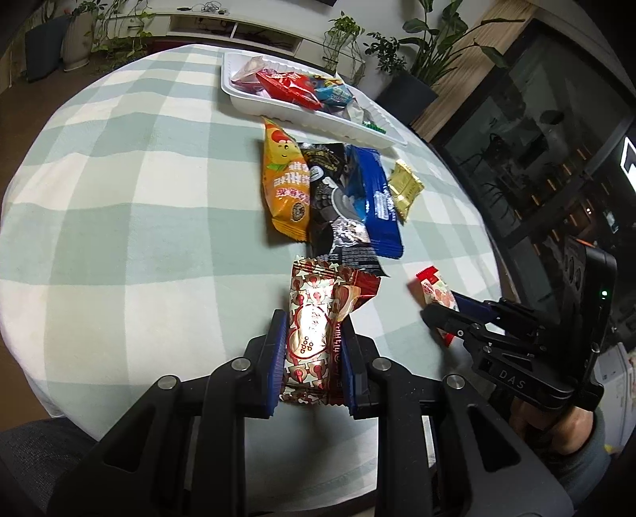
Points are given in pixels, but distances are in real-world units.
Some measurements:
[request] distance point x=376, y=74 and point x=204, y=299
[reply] 227.7 cm.
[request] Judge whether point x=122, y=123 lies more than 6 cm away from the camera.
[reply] Yes.
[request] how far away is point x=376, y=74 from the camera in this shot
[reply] 163.5 cm.
